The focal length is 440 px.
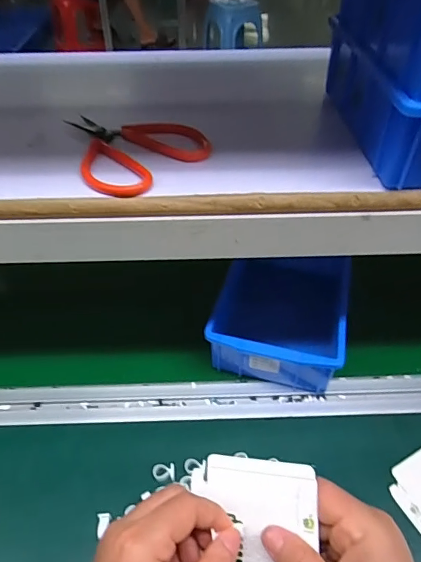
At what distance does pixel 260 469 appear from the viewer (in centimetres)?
29.2

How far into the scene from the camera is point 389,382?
1.525 ft

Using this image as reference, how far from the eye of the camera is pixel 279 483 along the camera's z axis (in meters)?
0.284

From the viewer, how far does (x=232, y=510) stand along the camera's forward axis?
0.961 feet

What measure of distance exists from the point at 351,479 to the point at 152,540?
0.235 metres

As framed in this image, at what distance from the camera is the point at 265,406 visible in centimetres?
44.9

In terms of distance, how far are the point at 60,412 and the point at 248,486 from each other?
0.749 feet

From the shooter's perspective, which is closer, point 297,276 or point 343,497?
point 343,497

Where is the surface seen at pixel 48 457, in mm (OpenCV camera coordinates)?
(-157, 172, 429)

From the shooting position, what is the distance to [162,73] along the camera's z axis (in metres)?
0.522

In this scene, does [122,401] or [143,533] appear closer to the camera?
[143,533]

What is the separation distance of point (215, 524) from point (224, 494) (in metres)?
0.026

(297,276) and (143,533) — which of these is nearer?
(143,533)

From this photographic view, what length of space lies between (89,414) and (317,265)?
329 mm

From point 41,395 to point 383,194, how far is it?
1.237ft

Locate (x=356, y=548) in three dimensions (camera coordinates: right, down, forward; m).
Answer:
(0.081, 0.148, 0.246)

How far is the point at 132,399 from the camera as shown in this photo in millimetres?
453

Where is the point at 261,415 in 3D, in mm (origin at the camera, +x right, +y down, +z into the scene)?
(52, 136, 445)

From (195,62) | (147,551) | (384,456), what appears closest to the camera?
(147,551)

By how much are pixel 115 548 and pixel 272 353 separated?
0.221m

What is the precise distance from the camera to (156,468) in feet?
1.281

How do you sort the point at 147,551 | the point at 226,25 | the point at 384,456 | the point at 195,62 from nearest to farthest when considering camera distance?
the point at 147,551
the point at 384,456
the point at 195,62
the point at 226,25

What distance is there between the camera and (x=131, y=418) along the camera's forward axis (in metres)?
0.441
